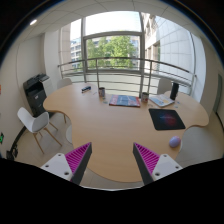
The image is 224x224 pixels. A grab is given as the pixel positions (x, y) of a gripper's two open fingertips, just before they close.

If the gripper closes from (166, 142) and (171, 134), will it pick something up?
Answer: No

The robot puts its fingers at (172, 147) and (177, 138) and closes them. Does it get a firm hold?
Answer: Yes

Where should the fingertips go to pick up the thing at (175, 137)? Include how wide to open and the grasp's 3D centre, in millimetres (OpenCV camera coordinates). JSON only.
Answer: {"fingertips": [[169, 138], [179, 146]], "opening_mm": 89, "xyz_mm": [373, 184, 399]}

